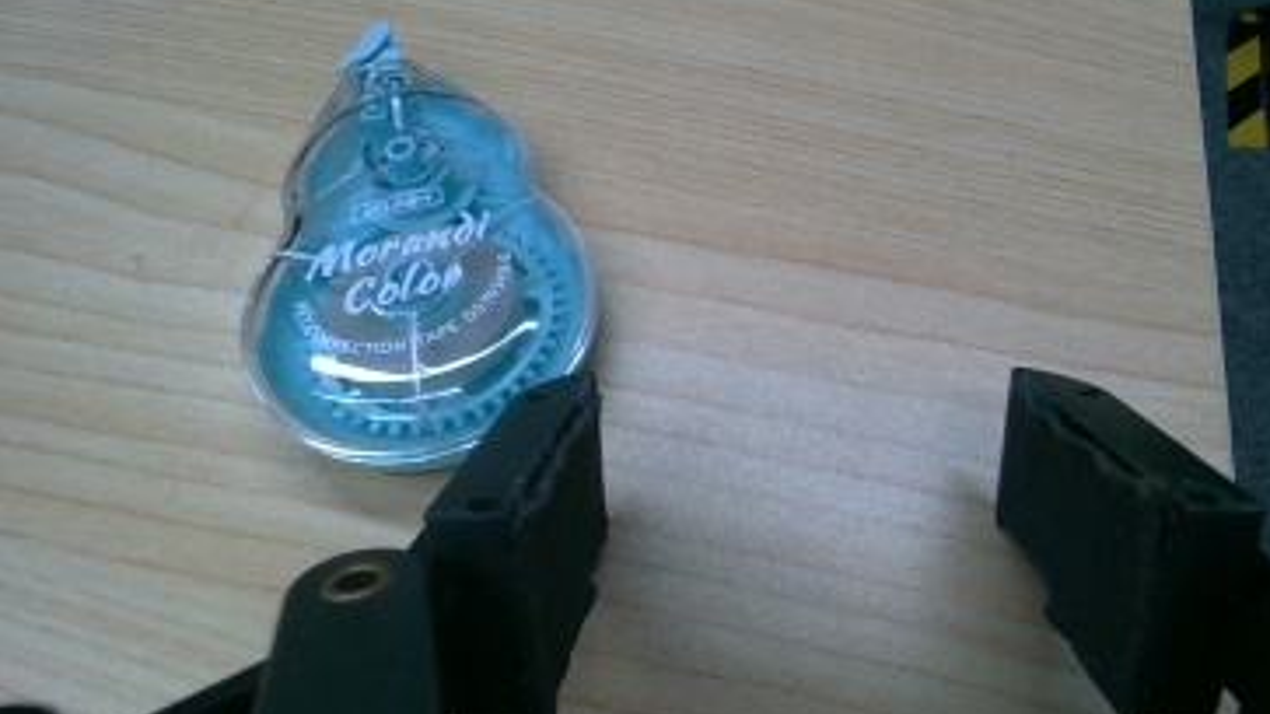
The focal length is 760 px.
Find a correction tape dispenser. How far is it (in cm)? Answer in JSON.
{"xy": [421, 309], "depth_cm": 10.8}
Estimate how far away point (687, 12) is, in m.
0.17
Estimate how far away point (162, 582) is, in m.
0.10
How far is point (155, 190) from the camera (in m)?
0.14
